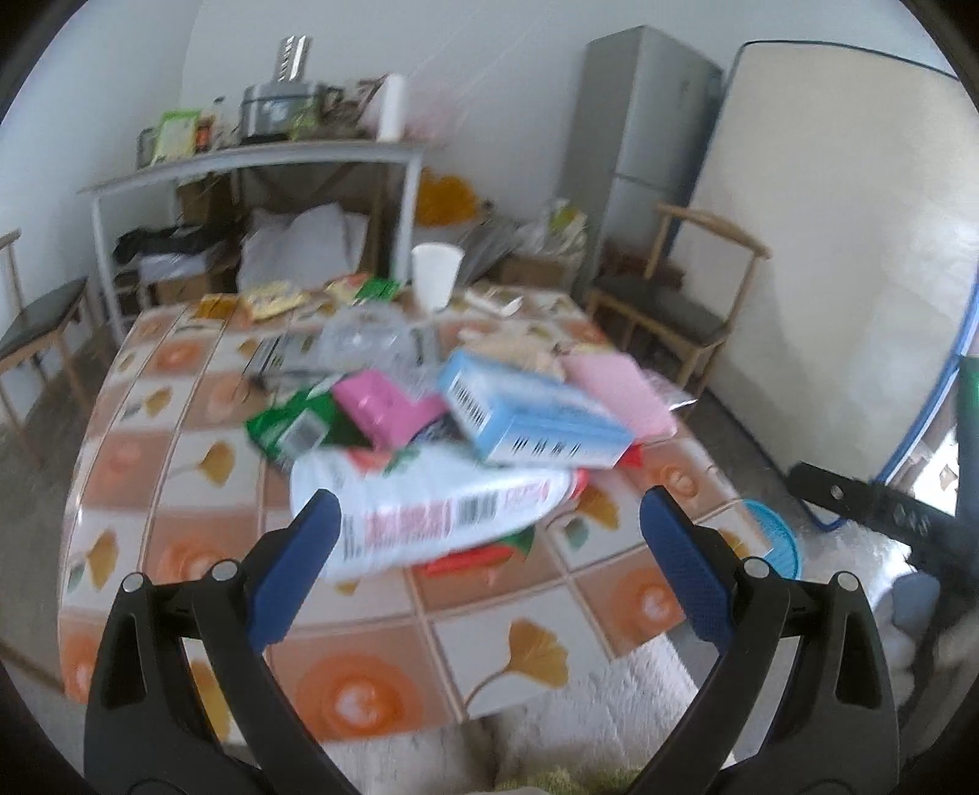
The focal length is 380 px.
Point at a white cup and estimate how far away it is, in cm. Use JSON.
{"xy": [436, 263], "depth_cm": 50.0}
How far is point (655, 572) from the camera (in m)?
0.237
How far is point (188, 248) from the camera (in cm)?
87.2
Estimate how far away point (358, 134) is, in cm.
72.6
